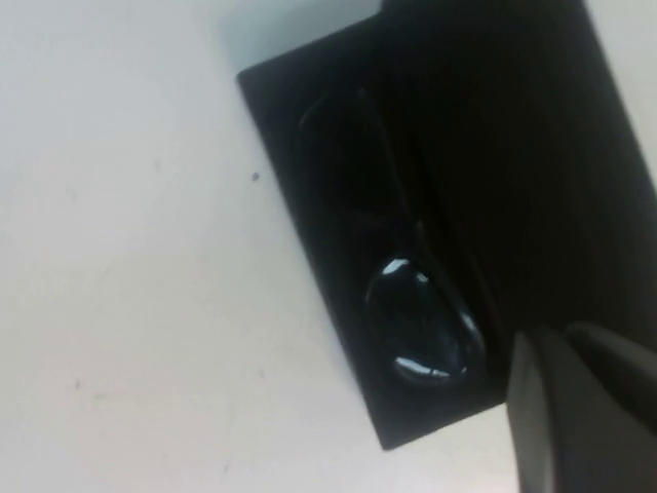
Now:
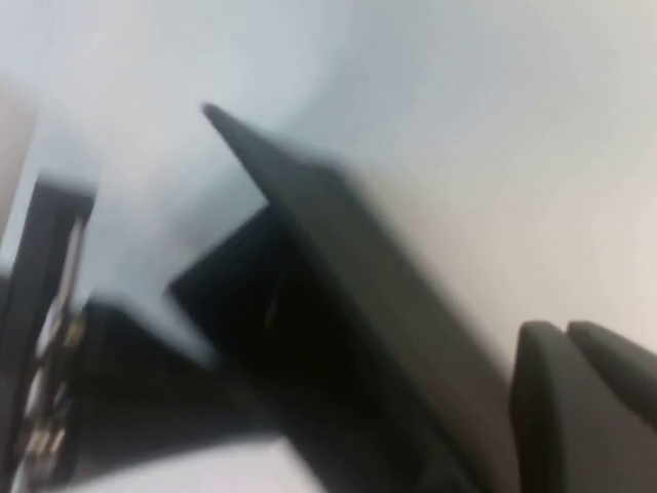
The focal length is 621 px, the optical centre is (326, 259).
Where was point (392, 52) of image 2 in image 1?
out of view
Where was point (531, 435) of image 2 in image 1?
on the gripper
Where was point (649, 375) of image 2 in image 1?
on the gripper
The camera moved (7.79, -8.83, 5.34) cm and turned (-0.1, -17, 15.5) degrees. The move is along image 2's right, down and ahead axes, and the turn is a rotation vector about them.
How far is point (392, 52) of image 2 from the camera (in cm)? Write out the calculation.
Match in image 1: out of view, so can't triangulate
Depth ~ 22.1 cm
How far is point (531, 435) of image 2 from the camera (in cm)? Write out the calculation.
Match in image 1: it moves with the camera, so can't triangulate
Depth ~ 10.5 cm
